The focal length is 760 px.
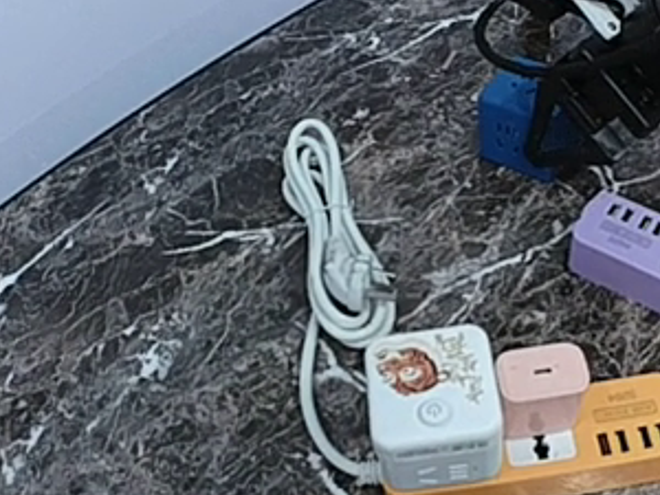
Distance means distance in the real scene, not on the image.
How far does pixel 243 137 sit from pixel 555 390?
0.36 meters

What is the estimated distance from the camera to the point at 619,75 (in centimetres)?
40.8

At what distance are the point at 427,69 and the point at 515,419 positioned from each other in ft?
1.22

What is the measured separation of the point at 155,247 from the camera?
1.763ft

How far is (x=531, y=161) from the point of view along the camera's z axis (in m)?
0.48

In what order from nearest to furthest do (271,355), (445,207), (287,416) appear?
(287,416) < (271,355) < (445,207)

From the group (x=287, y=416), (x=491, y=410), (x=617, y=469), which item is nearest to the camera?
(x=491, y=410)

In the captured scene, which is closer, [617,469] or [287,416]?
[617,469]

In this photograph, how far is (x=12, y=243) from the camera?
0.57 m

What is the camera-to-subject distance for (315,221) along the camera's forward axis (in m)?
0.49

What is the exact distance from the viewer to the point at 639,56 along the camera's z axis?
398 millimetres

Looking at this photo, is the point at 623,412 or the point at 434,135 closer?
the point at 623,412

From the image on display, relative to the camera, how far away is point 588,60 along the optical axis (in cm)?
40.7

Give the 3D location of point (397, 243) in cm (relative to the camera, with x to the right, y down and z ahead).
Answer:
(4.4, -0.3, 50.0)

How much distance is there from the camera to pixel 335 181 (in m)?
0.51

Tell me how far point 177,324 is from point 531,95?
0.28 metres

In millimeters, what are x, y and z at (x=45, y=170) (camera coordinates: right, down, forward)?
(-259, -73, 654)

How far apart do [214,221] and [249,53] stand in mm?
221

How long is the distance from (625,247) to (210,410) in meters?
0.27

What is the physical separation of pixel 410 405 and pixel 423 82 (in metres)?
0.37

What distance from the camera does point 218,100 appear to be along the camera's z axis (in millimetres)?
650

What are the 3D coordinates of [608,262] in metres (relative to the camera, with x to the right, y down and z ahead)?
(0.166, 0.008, 0.432)

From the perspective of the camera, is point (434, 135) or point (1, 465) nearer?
point (1, 465)
